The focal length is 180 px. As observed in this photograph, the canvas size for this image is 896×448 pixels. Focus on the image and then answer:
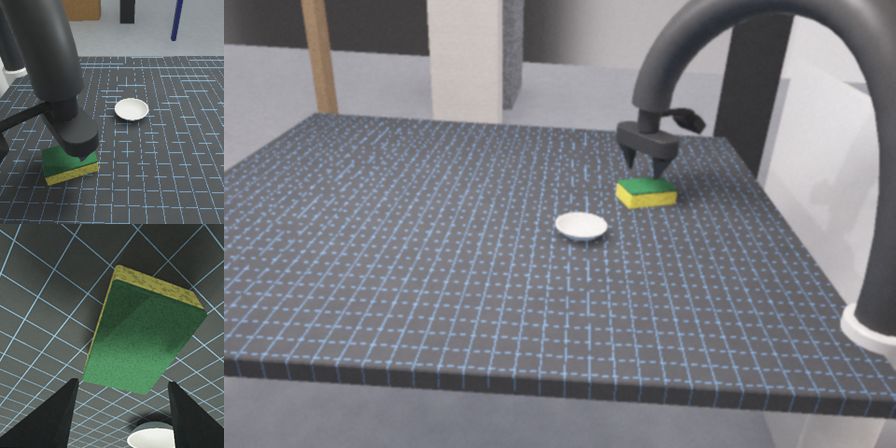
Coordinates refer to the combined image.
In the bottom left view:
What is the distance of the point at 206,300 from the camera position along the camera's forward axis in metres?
0.13

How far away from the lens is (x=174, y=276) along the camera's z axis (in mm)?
124

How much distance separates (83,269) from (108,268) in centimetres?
1.8

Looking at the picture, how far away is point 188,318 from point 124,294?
4.3 centimetres

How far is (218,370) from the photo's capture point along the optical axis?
18.3 cm

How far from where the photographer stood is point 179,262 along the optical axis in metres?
0.12

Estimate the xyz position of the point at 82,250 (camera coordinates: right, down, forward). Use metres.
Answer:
(-0.020, -0.057, 0.119)

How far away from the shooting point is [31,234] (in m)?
0.12

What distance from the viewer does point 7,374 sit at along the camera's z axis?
0.21 m

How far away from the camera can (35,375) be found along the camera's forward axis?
0.21 meters

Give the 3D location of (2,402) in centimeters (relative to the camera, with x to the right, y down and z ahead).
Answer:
(-14.9, 9.1, 25.3)

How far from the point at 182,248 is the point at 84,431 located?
0.30 m

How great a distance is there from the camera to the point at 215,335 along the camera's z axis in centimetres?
15.4

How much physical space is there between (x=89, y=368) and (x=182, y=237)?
115mm

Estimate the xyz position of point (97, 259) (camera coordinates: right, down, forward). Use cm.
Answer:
(-1.0, -5.2, 12.2)

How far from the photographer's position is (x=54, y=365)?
19.6 cm
